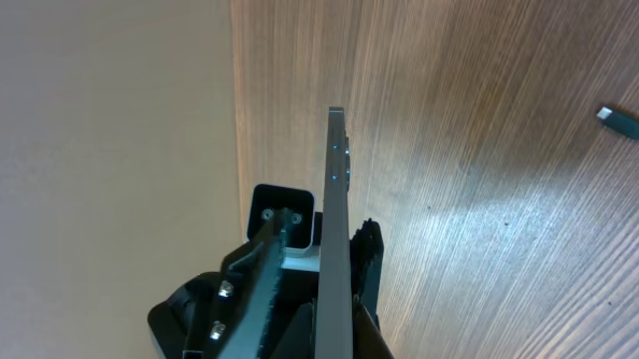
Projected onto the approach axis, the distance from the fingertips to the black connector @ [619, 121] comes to 17.0 centimetres.
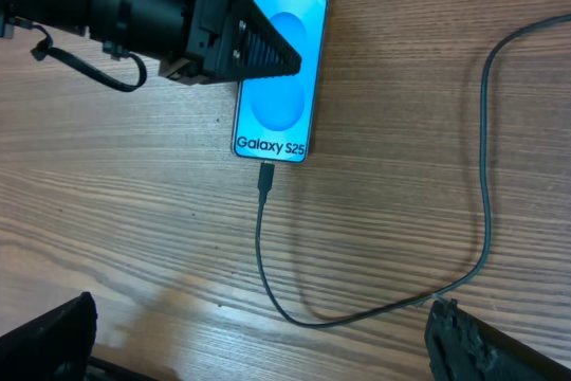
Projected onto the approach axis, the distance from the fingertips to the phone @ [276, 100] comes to 24.3 centimetres.
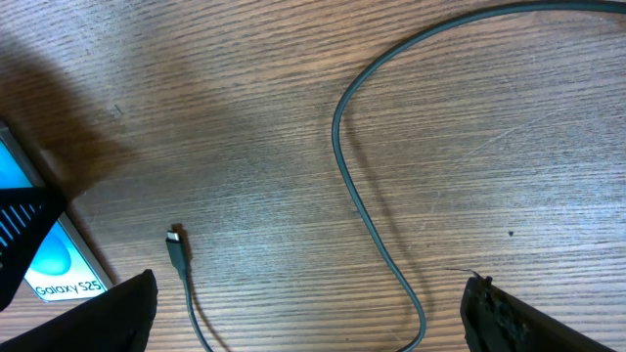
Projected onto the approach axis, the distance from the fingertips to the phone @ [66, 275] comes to 11.0 centimetres.
